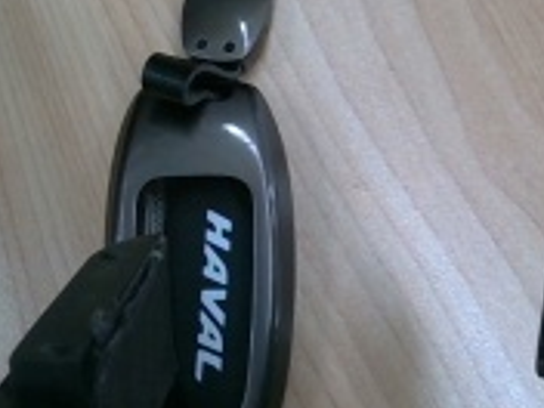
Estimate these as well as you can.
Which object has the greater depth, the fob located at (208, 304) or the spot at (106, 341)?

the fob located at (208, 304)

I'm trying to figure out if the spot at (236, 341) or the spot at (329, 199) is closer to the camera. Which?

the spot at (236, 341)

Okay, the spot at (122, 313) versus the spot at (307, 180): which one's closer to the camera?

the spot at (122, 313)

